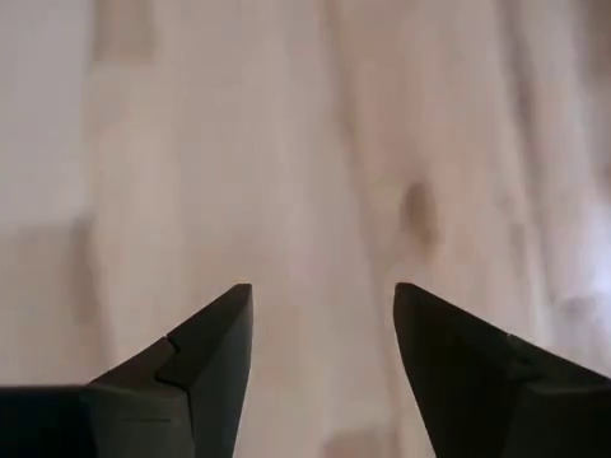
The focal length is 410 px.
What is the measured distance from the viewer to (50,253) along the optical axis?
0.583 ft

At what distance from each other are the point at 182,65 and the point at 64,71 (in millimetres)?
54

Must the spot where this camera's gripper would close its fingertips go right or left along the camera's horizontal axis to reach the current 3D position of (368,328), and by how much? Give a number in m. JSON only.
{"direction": "right", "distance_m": 0.025}

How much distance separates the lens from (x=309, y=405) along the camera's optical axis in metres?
0.197

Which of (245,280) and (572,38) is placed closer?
(245,280)

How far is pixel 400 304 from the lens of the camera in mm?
100

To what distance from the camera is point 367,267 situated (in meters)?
0.206

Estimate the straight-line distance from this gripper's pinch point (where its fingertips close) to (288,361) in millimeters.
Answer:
98

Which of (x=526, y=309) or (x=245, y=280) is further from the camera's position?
(x=526, y=309)

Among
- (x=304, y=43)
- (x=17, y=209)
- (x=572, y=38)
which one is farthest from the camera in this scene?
(x=572, y=38)

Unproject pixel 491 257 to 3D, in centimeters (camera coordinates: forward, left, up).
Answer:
(22.1, -9.8, -1.5)

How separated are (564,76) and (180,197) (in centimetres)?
22.2

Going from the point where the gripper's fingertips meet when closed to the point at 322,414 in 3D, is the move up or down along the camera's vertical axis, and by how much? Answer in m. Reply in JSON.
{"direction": "down", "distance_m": 0.070}

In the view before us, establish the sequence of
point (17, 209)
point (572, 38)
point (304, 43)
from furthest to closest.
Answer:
point (572, 38) → point (304, 43) → point (17, 209)

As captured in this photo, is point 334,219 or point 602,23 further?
point 602,23

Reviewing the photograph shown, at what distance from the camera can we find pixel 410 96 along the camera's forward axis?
21.7 centimetres

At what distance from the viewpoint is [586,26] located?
0.794 ft

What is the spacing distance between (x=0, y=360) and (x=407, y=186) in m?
0.205

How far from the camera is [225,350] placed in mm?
75

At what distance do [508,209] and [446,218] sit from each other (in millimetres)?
37

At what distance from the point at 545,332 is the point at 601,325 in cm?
3.6

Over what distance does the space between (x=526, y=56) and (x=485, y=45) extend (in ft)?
0.083

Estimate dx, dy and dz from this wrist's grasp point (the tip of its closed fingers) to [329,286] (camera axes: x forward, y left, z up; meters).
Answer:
(0.093, -0.005, -0.010)

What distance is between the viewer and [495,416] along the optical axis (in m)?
0.064

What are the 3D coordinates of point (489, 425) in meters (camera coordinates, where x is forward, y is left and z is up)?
(0.066, -0.029, -0.031)

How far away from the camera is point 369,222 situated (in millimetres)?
208

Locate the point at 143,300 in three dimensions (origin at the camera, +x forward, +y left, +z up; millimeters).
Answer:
(184, 74, -33)
